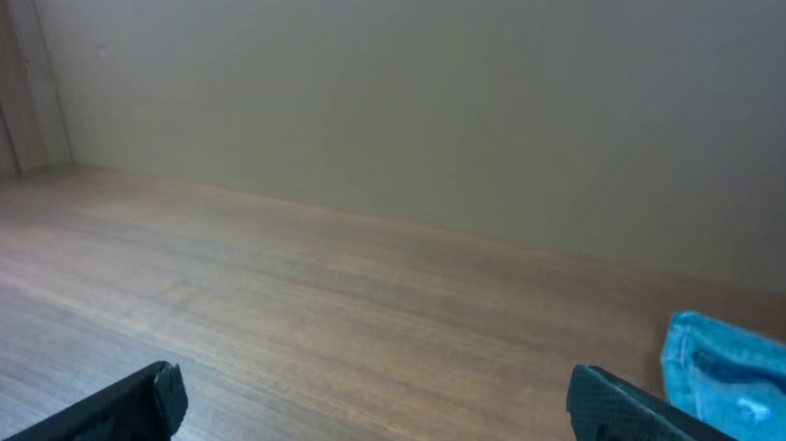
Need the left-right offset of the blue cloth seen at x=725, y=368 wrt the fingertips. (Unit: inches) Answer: 11.8 in to the right.
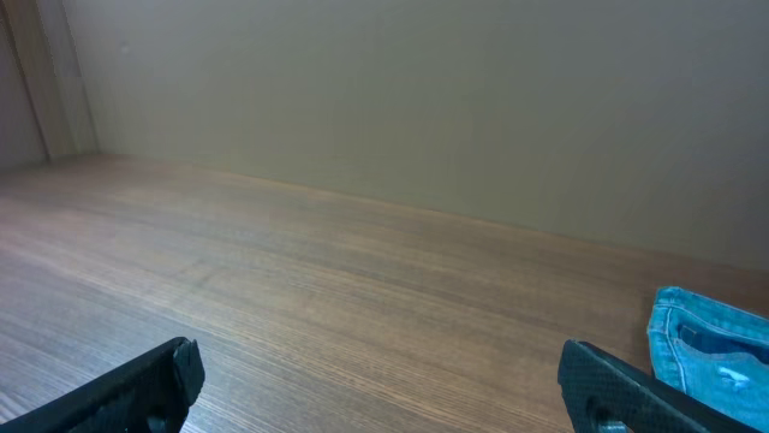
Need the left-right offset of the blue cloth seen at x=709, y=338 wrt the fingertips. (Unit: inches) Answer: 11.9 in to the right.
